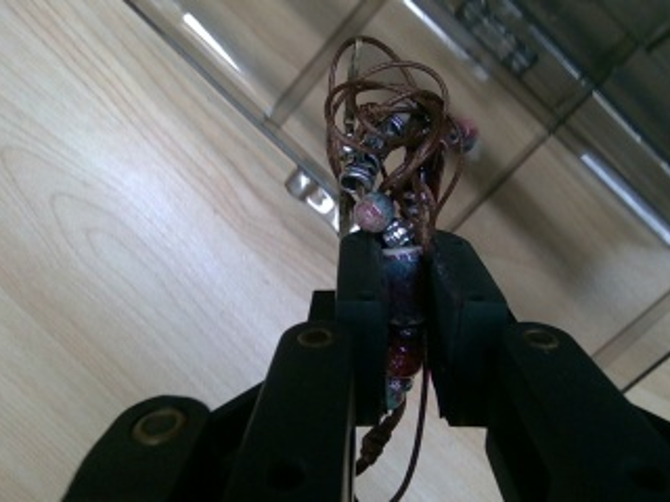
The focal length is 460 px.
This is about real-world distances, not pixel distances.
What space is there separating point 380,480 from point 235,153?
0.15 m

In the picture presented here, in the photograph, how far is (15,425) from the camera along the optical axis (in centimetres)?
21.3

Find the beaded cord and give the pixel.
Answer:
[392,134]

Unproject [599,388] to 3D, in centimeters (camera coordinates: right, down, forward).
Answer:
(3.5, 1.8, 5.8)

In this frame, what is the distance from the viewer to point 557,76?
0.600 feet

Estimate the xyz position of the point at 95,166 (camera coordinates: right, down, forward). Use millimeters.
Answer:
(-103, -37, 202)

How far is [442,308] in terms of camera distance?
3.23 inches

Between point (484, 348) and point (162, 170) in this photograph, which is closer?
point (484, 348)

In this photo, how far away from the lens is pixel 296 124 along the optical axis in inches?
7.63

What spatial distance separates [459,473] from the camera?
19.7 centimetres

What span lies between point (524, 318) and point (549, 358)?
13.6cm

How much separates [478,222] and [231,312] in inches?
4.45

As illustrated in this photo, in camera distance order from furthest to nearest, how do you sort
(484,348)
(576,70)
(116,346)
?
(116,346) > (576,70) > (484,348)

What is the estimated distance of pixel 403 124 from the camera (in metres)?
0.10

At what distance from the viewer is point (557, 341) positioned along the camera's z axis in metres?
0.07

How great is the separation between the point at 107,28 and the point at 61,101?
0.122ft

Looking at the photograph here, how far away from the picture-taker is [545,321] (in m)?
0.19

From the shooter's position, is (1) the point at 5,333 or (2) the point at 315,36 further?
(1) the point at 5,333
